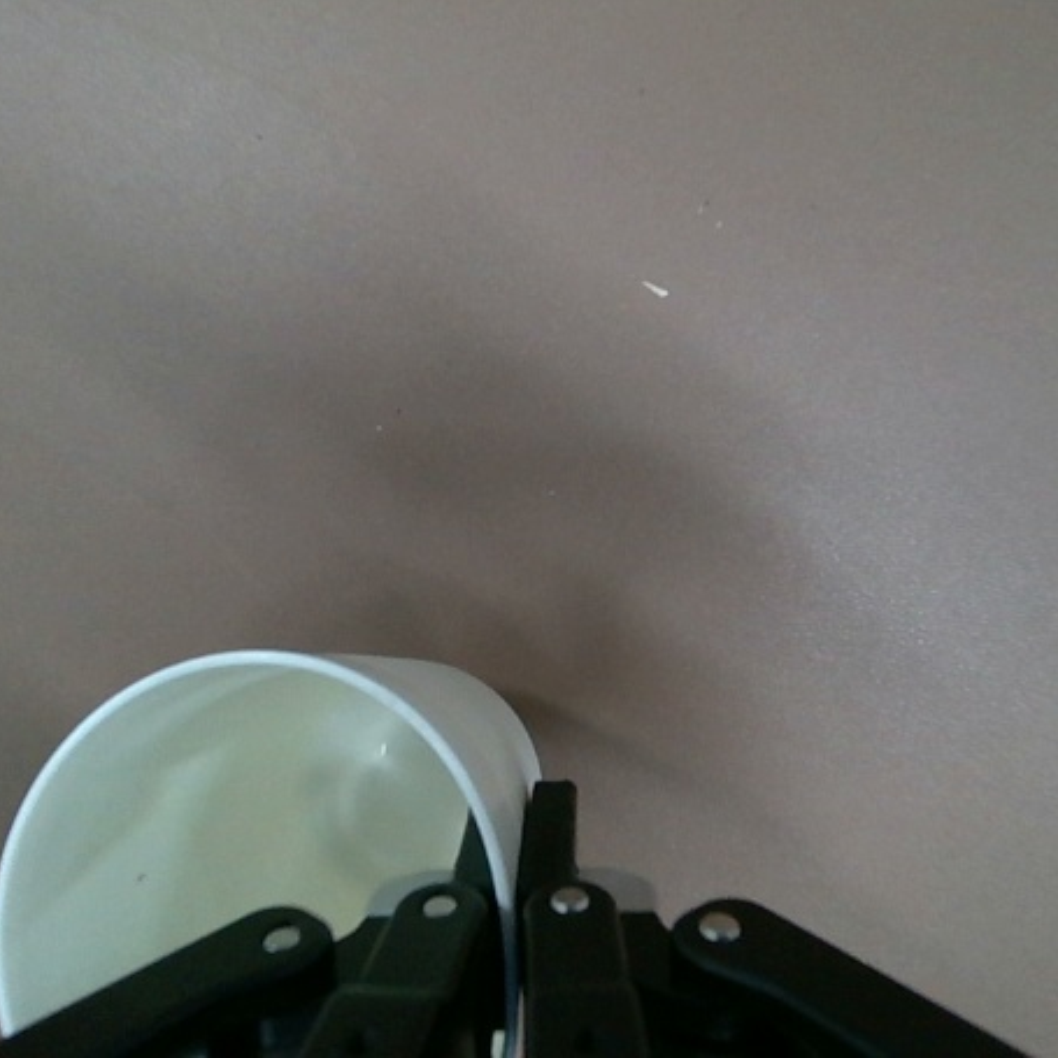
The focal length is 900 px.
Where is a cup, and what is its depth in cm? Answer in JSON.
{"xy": [245, 780], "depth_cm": 18.5}
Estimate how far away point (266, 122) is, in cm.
21.6
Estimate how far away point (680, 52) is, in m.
0.206
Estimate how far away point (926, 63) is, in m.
0.201
